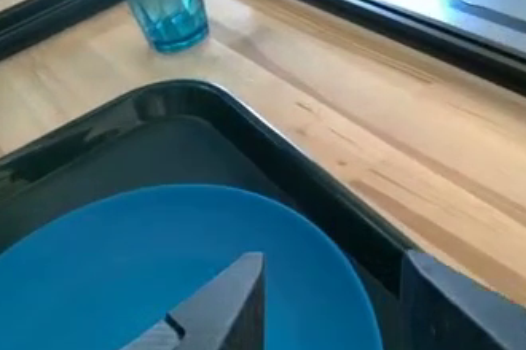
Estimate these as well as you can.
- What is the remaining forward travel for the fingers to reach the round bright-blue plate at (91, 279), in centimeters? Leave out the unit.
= 16.8
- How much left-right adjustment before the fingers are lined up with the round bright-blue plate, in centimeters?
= 12.8 left
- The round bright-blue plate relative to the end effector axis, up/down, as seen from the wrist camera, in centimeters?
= 10.3 down
